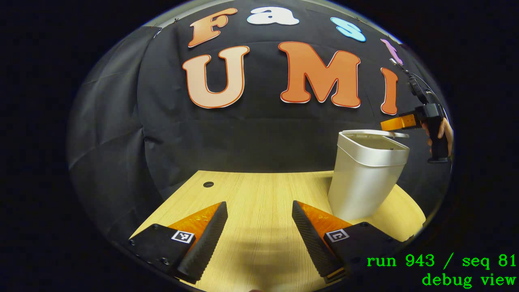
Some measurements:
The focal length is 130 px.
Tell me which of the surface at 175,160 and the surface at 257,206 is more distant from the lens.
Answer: the surface at 175,160
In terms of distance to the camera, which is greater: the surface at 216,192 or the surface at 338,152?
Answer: the surface at 216,192
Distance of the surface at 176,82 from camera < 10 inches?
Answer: nope
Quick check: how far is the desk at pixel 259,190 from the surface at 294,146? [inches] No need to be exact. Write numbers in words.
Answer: ten inches
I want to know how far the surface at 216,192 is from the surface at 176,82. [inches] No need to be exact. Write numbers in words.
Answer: twenty-two inches
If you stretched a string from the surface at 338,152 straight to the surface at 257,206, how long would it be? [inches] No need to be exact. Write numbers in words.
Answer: fourteen inches
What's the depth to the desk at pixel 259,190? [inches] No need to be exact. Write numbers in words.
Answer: twenty inches
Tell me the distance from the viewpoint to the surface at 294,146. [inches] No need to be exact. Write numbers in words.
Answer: twenty inches
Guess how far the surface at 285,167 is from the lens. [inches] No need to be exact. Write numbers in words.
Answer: twenty-two inches
